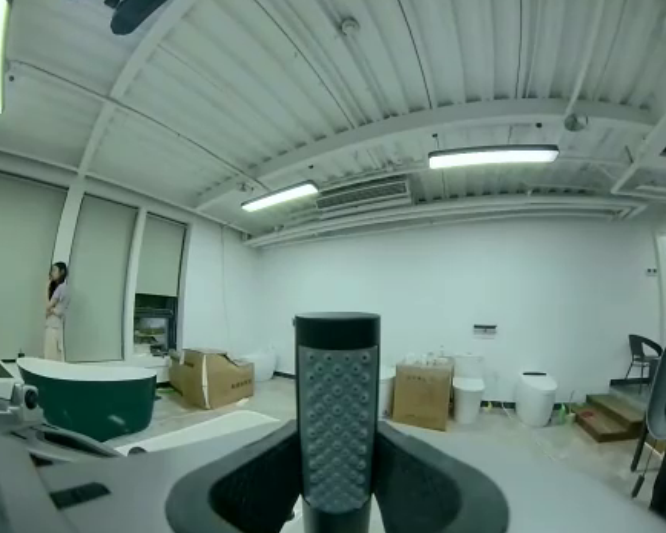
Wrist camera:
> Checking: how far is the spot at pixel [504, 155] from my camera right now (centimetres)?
169
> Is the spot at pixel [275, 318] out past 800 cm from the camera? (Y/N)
N
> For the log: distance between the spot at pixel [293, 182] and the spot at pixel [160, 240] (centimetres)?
221
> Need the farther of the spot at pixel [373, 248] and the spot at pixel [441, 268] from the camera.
spot at pixel [373, 248]
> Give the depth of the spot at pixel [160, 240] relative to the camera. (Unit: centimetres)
313
